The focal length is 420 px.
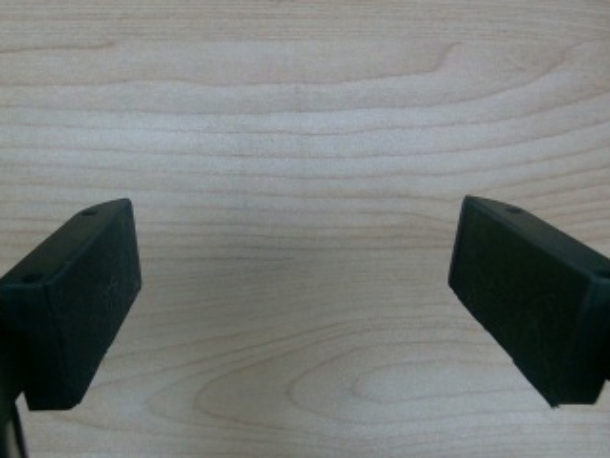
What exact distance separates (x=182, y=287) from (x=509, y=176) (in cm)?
12.9

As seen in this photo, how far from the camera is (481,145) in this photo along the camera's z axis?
0.545ft

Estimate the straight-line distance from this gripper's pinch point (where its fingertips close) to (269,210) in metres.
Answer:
0.04

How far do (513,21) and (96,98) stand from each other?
172 millimetres

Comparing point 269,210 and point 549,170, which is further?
point 549,170

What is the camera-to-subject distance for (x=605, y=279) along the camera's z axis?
72mm

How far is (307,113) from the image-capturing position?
15.7 cm

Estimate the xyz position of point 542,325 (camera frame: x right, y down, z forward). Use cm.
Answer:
(4.5, 1.8, 8.3)

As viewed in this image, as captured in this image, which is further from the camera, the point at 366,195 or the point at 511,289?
the point at 366,195

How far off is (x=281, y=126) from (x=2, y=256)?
105 millimetres

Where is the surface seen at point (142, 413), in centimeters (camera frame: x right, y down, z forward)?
(-5.1, 5.8, 12.6)

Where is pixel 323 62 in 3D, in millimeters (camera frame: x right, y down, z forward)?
(7, -65, 162)

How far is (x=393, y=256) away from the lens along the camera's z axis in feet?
0.49

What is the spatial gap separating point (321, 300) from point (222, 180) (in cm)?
5.5

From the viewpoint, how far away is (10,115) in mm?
137

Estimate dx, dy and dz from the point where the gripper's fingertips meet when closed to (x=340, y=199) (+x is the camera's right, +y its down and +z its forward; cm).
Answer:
(1.7, -0.6, 4.4)

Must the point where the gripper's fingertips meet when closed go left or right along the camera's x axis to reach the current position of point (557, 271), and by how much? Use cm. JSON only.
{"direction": "right", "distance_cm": 5.0}

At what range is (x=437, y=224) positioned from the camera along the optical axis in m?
0.16

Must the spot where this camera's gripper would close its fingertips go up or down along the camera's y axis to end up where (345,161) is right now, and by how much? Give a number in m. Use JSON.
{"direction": "up", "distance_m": 0.020}

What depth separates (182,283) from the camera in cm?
13.6

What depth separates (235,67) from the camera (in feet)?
0.51

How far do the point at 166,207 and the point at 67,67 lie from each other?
65 millimetres

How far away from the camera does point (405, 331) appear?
14.6 cm

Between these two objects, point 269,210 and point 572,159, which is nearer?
point 269,210

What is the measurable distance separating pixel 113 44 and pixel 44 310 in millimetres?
122

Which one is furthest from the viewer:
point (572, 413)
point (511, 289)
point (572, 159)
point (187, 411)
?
point (572, 159)

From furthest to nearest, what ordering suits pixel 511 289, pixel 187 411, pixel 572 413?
pixel 572 413 > pixel 187 411 > pixel 511 289
